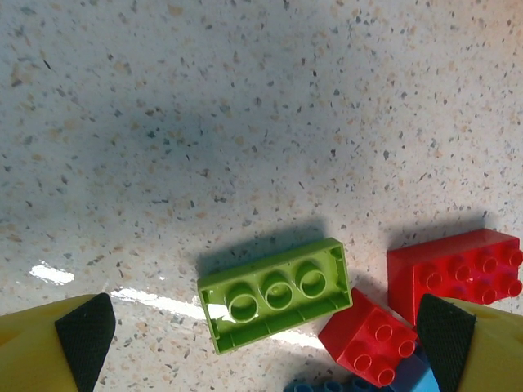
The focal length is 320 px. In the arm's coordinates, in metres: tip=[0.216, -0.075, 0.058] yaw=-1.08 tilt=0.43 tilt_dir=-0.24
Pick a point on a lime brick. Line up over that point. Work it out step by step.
Lime brick: at (277, 295)
Where the gripper would land: (234, 256)
Offset right in the image ≈ 0.017 m
Offset up in the image ≈ -0.016 m
Image right, in the arm's axes = (cos(yaw), sin(yaw)) = (cos(-1.08), sin(-1.08)) = (0.471, -0.882)
Image up, in the arm's axes = (-sin(yaw), cos(yaw)) = (0.882, 0.471)
Move = offset right × image right + offset up × image up = 0.017 × (0.471, -0.882) + (-0.016) × (0.882, 0.471) = (-0.006, -0.023) m
Target = tip + move = (0.216, -0.075) + (-0.006, -0.023) = (0.210, -0.098) m
Length of the move = √((-0.006)² + (-0.023)²) = 0.024 m
Already lined up (within 0.02 m)? 0.024 ≥ 0.02, so no
